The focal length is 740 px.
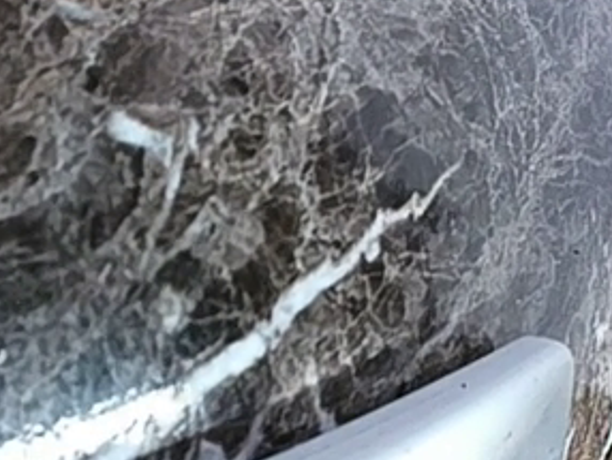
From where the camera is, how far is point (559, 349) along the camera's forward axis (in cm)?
17.4

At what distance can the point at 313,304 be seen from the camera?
5.03 inches

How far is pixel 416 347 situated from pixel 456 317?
0.018 metres

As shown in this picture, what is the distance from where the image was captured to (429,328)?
15.9cm

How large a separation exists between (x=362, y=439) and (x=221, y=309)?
0.036m

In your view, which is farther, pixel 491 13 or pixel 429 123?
pixel 491 13

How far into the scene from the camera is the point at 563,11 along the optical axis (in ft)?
0.689

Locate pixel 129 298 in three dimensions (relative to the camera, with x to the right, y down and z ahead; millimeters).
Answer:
(-24, 9, 98)

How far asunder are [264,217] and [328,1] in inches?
1.58

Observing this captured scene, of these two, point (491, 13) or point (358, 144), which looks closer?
point (358, 144)

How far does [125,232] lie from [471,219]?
0.317 ft

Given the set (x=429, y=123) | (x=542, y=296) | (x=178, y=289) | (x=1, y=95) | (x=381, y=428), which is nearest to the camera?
(x=1, y=95)

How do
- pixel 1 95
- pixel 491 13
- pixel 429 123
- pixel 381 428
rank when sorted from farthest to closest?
pixel 491 13, pixel 429 123, pixel 381 428, pixel 1 95

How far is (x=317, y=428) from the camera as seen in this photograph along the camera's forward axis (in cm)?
13.3

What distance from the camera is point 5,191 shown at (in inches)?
3.24

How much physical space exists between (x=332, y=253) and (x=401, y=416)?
0.109 ft

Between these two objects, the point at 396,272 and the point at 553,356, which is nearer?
the point at 396,272

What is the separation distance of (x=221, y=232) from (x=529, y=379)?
0.088 metres

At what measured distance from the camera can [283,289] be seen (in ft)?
0.398

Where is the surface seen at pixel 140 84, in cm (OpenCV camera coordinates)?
(-2.2, -2.0, 9.6)

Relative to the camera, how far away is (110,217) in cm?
9.4

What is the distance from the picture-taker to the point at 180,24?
101mm

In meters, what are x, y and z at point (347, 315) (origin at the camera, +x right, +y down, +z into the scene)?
(0.008, 0.016, 0.136)
